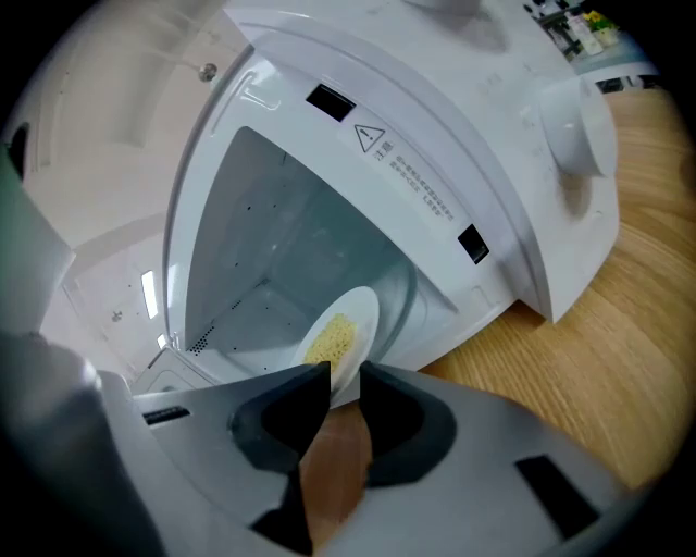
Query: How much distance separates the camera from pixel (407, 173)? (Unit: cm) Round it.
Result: roughly 6 centimeters
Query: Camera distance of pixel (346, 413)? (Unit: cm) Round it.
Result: roughly 20 centimeters
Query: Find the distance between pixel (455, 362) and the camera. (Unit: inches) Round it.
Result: roughly 5 inches
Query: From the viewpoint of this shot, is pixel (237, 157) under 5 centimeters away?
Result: no
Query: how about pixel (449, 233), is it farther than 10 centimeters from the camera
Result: no
